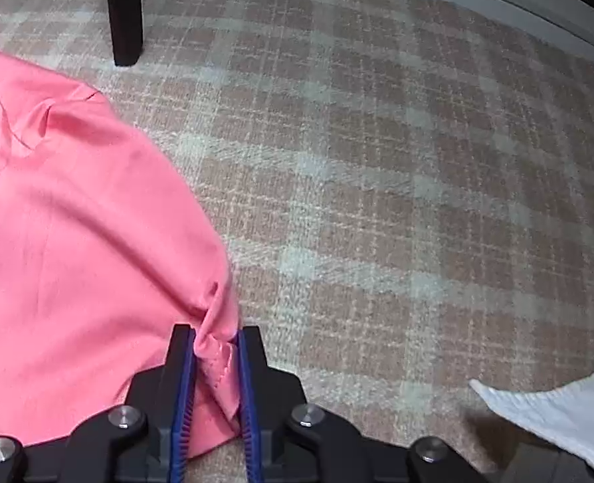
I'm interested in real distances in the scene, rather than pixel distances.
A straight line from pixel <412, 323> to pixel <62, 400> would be 126 mm long.
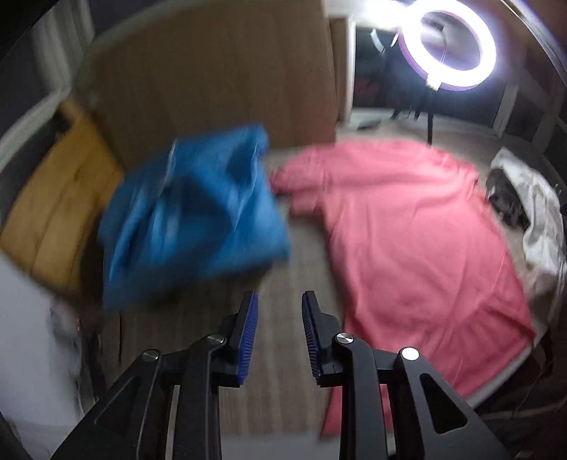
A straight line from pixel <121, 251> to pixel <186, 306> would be 140 mm long.
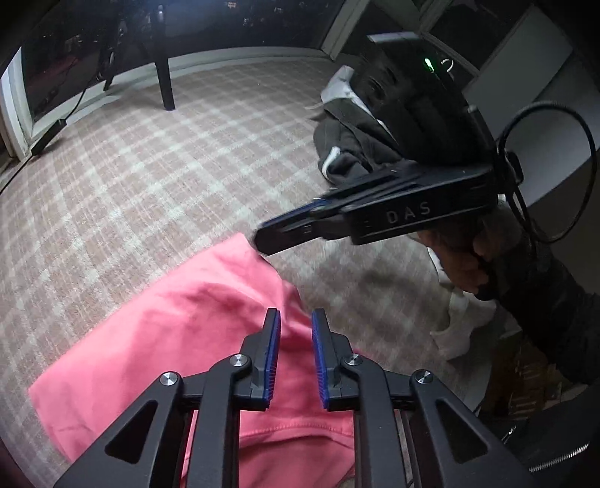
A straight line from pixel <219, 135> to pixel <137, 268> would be 194 mm long.
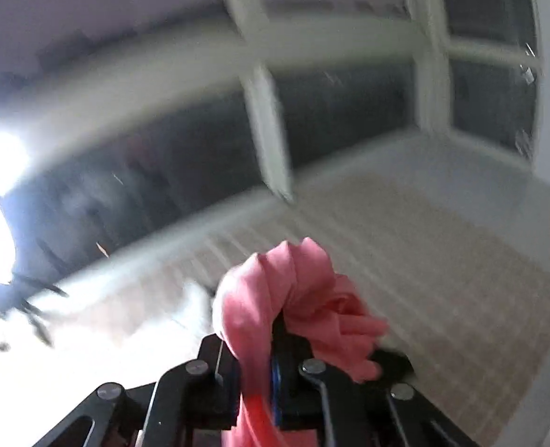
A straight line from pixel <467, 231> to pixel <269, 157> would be 497 mm long.
